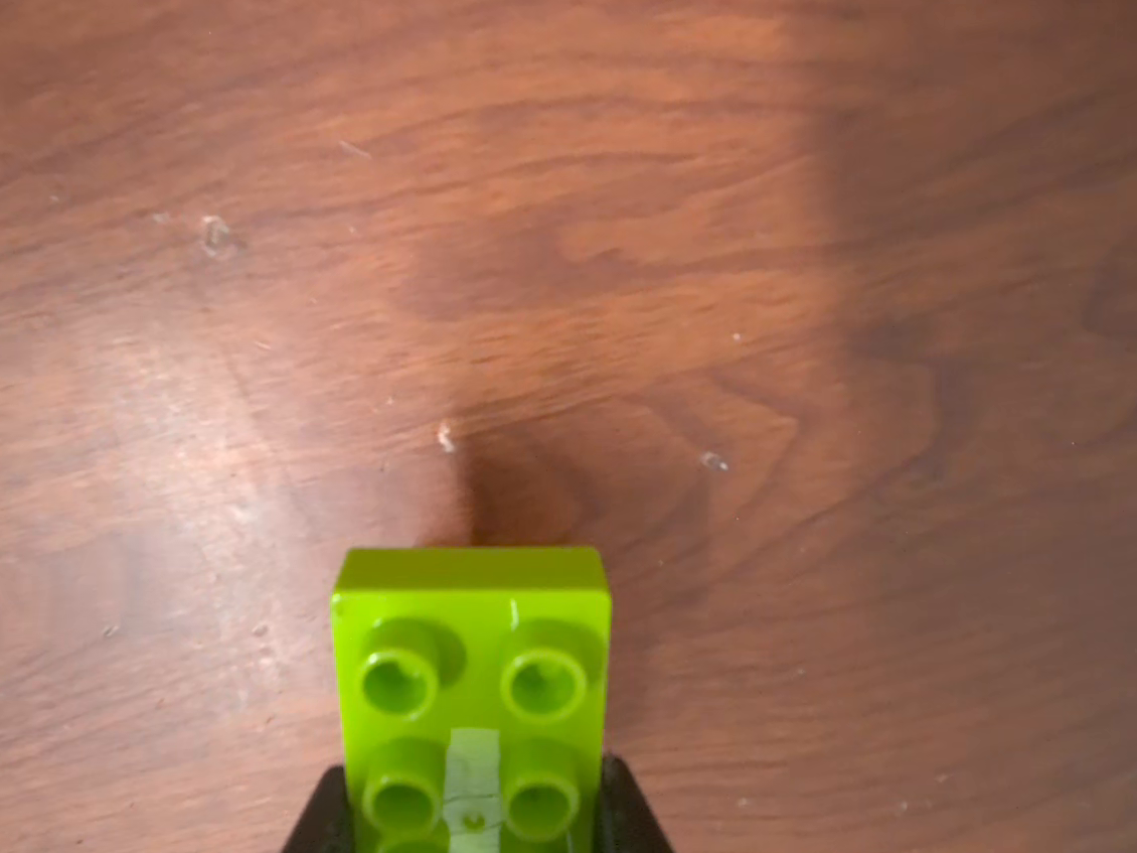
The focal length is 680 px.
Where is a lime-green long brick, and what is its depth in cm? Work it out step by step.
Location: (468, 622)
Edge pixels: (346, 787), (598, 787)
Size in the image = 598 - 346 = 252 px
Actual size ≈ 3.1 cm
Depth = focal length × actual size / size in the image = 680 × 3.1 / 252 = 8.4 cm
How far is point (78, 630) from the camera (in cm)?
11.7
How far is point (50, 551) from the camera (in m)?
0.11
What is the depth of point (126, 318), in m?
0.10
